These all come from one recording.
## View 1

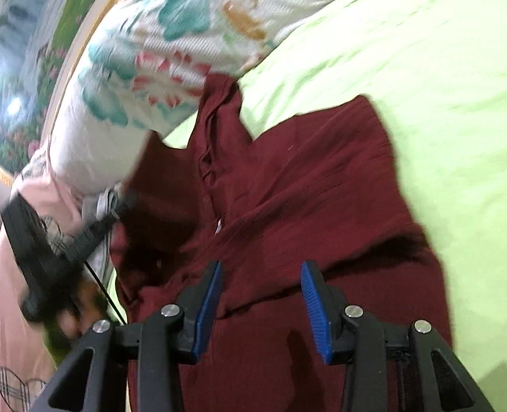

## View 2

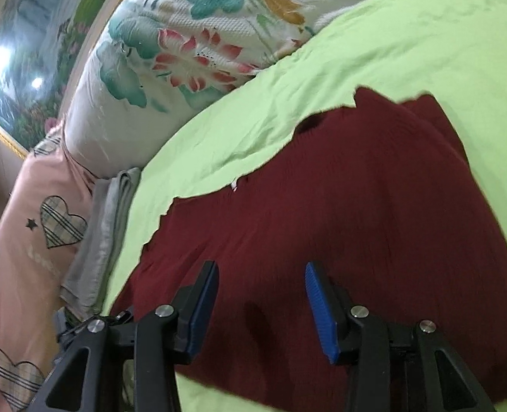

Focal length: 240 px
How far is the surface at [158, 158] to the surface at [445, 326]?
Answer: A straight line from the surface at [158, 158] to the surface at [445, 326] would be 677mm long.
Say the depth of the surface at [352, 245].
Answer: Seen from the camera, the surface at [352, 245] lies at a depth of 131mm.
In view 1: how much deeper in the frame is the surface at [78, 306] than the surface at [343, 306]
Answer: Relative to the camera, the surface at [78, 306] is deeper than the surface at [343, 306] by 94mm.
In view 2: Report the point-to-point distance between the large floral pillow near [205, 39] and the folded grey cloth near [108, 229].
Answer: The straight-line distance between the large floral pillow near [205, 39] and the folded grey cloth near [108, 229] is 562mm.
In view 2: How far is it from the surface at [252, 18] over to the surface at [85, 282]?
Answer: The surface at [85, 282] lies at a distance from the surface at [252, 18] of about 801mm.
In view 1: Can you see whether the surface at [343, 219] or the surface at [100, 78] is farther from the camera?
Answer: Between the surface at [100, 78] and the surface at [343, 219], the one that lies farther from the camera is the surface at [100, 78].
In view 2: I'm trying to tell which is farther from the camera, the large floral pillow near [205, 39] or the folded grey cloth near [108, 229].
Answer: Of the pair the large floral pillow near [205, 39] and the folded grey cloth near [108, 229], the one farther out is the folded grey cloth.
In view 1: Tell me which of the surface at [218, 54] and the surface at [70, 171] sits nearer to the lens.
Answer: Of the surface at [218, 54] and the surface at [70, 171], the one in front from the camera's view is the surface at [218, 54].
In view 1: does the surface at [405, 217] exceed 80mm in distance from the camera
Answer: Yes.
